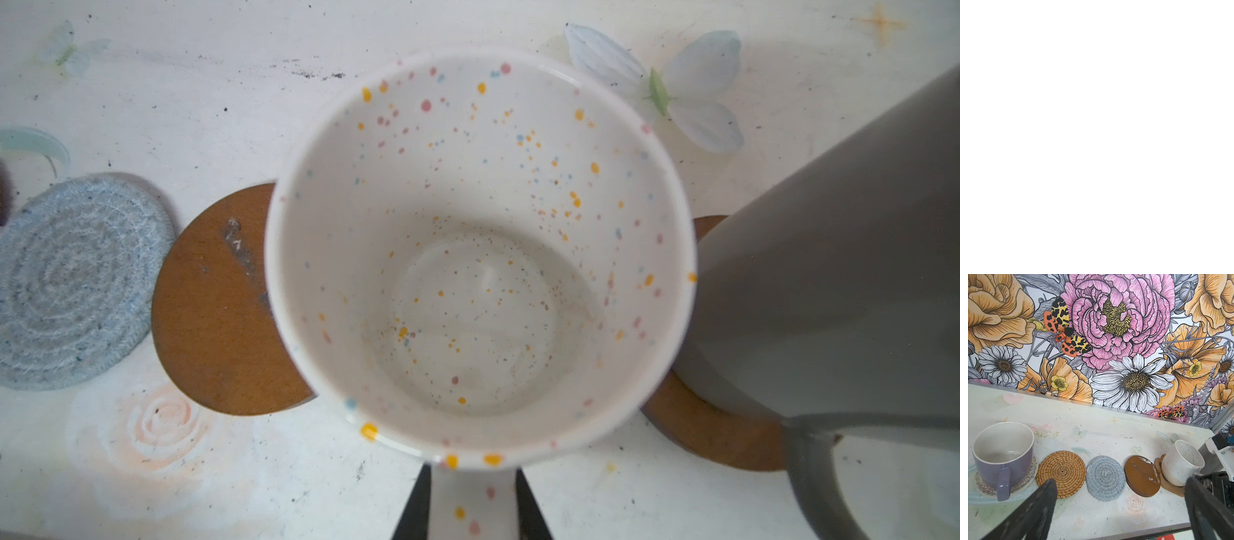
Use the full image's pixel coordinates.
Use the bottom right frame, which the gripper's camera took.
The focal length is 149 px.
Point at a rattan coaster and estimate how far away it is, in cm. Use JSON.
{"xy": [1062, 473], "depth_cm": 34.6}
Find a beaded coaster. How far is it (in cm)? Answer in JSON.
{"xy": [1022, 482], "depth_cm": 30.1}
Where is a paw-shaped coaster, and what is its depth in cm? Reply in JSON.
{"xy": [1169, 487], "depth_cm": 42.7}
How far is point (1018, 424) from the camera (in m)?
0.297
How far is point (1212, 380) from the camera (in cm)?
68.0
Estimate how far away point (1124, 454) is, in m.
0.463
